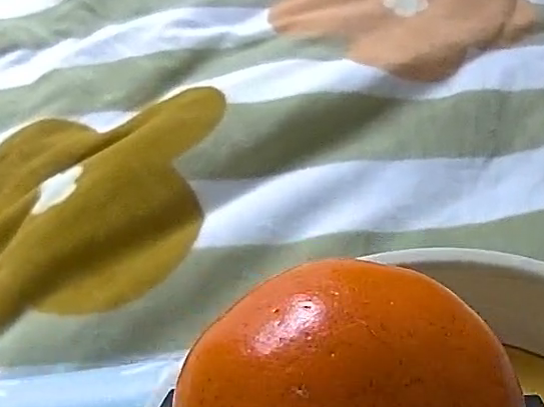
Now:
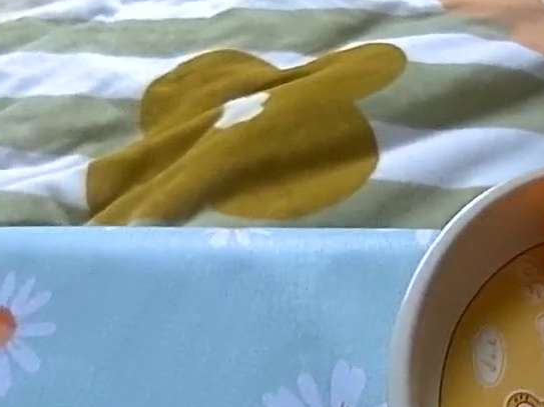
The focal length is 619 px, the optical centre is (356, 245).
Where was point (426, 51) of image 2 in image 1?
[249, 88]
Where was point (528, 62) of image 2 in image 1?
[364, 81]
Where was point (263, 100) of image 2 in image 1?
[77, 175]
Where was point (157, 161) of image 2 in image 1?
out of view
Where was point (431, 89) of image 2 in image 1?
[255, 132]
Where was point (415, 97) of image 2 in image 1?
[237, 145]
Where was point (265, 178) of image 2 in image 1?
[84, 264]
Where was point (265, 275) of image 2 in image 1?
out of view
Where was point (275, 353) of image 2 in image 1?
out of view
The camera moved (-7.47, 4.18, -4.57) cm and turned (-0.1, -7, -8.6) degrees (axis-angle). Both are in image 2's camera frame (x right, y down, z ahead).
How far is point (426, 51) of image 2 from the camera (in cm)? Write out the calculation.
Same point in image 1: (249, 88)
Lens distortion: too large to triangulate
Depth by eye ≈ 57.5 cm
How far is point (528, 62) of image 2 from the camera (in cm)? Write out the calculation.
Same point in image 1: (364, 81)
Lens distortion: too large to triangulate
Depth by eye ≈ 58.0 cm
